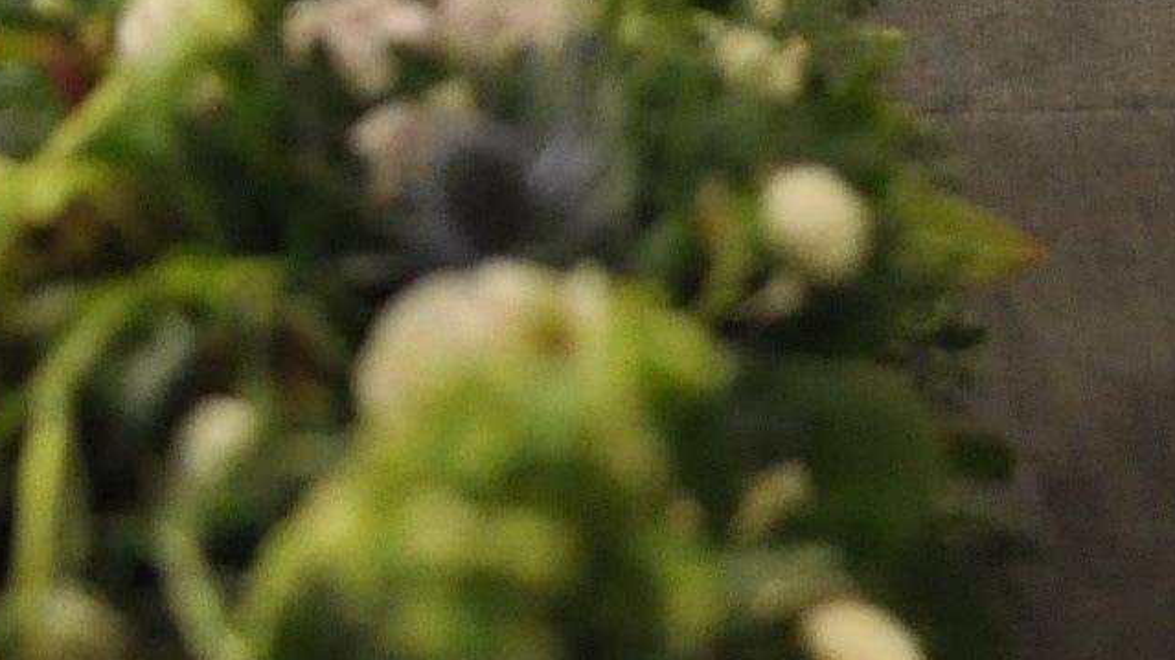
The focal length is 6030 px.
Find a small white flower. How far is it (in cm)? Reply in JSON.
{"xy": [471, 331], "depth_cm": 116.5}
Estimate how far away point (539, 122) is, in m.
1.266
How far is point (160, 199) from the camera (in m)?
1.287
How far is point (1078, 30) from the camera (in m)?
1.607
